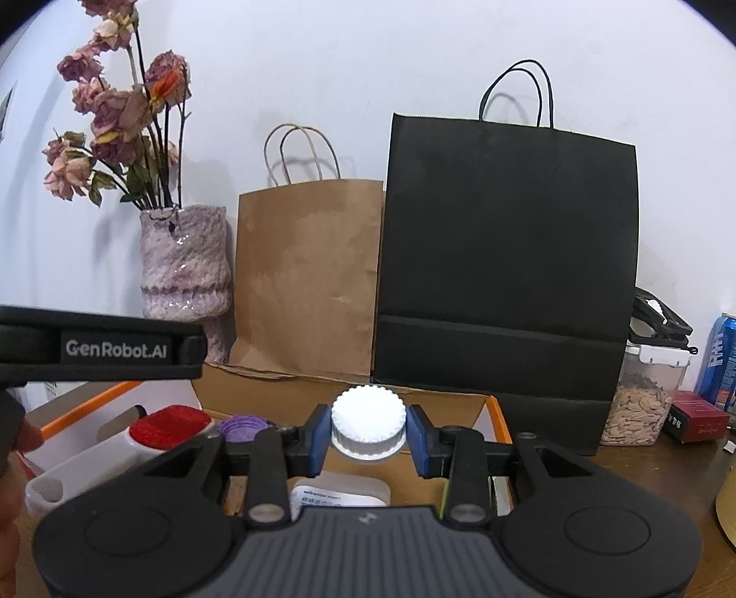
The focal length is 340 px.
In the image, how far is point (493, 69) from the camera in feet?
1.03

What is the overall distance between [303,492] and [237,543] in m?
0.16

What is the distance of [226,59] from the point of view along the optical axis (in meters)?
0.38

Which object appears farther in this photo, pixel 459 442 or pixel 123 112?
pixel 123 112

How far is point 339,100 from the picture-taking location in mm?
373

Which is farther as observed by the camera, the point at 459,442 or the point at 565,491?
the point at 459,442

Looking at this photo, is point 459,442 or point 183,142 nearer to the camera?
point 459,442

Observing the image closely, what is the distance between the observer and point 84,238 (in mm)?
554

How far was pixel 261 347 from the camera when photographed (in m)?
0.42

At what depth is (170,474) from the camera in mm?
69

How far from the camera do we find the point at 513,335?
0.29 metres

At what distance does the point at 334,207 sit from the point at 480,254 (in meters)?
0.17

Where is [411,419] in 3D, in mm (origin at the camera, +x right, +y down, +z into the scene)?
(15, 32, 124)

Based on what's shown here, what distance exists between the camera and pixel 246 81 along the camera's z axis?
39.0cm

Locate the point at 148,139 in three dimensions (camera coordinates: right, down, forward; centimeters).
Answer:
(-27.0, -23.6, 30.3)

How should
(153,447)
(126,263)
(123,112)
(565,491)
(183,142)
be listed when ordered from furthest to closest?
1. (126,263)
2. (183,142)
3. (123,112)
4. (153,447)
5. (565,491)

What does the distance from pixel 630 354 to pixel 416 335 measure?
0.22m

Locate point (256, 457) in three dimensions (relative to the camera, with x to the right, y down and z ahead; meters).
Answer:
(-0.028, 0.031, 0.077)

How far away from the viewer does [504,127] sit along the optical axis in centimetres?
25.7

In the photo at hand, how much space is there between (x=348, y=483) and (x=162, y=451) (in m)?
0.13

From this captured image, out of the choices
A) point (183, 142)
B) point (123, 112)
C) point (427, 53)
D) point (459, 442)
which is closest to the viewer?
point (459, 442)

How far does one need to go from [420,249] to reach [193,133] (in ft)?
1.42

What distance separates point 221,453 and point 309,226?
32.3 centimetres
